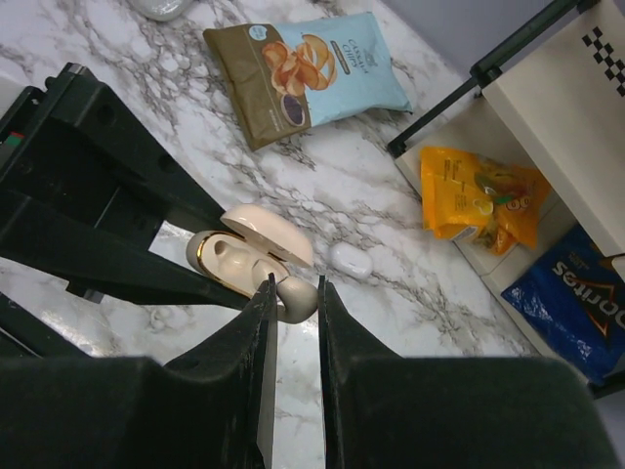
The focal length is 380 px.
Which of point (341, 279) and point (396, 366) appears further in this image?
point (341, 279)

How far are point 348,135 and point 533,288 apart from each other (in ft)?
1.221

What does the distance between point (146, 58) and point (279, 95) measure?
0.645 feet

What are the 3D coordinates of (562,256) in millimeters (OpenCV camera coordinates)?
(405, 33, 620)

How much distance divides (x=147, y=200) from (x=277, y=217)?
69mm

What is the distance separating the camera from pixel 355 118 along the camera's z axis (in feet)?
2.006

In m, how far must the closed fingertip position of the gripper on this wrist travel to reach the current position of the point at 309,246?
0.043

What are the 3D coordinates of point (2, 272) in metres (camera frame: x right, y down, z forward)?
(-0.369, 0.042, 0.447)

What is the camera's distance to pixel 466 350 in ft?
1.931

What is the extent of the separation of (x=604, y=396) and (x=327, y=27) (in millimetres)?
718

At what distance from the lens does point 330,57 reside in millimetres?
563

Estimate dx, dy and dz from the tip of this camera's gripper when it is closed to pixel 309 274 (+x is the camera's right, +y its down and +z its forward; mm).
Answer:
(-3, 34, 397)

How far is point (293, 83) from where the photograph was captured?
547mm

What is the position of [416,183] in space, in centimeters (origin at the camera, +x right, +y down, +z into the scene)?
(15.8, -8.3, 59.7)

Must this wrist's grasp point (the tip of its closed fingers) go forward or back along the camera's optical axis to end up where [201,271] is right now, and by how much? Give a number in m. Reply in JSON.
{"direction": "forward", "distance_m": 0.031}

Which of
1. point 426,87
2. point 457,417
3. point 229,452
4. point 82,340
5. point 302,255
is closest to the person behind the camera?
point 457,417

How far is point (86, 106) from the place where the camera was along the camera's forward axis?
0.141 m

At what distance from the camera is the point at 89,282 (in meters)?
0.166

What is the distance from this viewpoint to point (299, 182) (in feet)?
1.859

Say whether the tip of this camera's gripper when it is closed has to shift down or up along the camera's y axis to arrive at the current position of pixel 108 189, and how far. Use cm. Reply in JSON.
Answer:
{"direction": "up", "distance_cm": 4.2}

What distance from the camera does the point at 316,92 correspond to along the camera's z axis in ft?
1.795

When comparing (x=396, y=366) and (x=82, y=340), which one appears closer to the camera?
(x=396, y=366)

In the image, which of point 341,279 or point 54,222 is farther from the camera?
point 341,279

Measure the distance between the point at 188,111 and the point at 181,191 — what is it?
41.2 cm

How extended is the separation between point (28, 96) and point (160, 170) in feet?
0.175

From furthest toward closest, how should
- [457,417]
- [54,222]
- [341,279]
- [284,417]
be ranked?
[341,279], [284,417], [54,222], [457,417]

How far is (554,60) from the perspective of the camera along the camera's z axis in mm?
429
